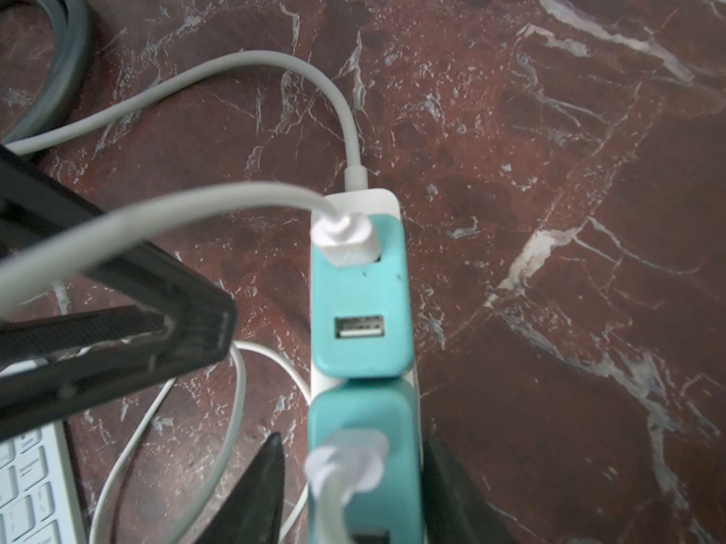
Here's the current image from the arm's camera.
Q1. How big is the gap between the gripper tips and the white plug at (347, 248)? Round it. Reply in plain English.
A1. Measured at the fingertips, my distance to the white plug at (347, 248) is 6 centimeters.

